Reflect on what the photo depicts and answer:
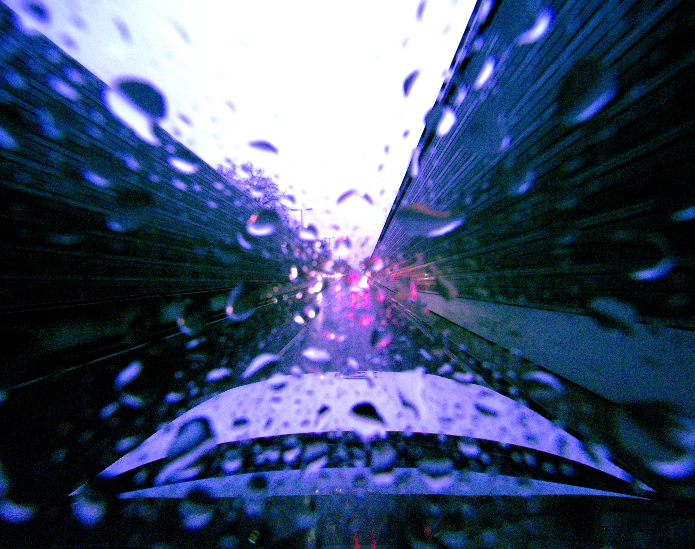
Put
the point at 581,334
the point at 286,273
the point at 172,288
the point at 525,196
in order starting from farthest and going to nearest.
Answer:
the point at 286,273 → the point at 172,288 → the point at 525,196 → the point at 581,334

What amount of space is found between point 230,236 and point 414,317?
880cm

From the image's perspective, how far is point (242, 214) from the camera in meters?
13.3

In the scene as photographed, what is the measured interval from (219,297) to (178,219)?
333 cm

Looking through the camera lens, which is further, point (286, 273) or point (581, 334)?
point (286, 273)

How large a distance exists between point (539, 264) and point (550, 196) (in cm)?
90

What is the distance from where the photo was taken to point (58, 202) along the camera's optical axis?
5.06 metres

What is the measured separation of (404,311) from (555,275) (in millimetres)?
7163

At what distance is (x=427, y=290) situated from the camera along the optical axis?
32.2 feet

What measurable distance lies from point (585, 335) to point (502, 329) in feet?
5.75

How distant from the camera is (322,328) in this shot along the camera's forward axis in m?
7.37

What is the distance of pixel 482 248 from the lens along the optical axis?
5357 millimetres

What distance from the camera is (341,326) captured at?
7820 mm

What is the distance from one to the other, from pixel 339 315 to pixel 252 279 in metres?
6.63

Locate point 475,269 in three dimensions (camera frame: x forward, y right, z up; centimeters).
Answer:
(571, 271, 9)

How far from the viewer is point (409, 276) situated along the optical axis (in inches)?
522

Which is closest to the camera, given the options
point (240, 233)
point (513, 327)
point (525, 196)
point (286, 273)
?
point (525, 196)

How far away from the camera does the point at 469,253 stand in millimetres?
5982

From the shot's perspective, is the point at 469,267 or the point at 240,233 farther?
the point at 240,233

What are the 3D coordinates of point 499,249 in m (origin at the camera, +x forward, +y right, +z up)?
(4.70, 2.66, 0.41)

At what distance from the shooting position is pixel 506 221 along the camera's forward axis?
176 inches

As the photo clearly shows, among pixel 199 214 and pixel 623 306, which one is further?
pixel 199 214

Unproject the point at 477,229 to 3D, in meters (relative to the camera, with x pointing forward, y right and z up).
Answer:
(5.56, 2.68, 0.91)
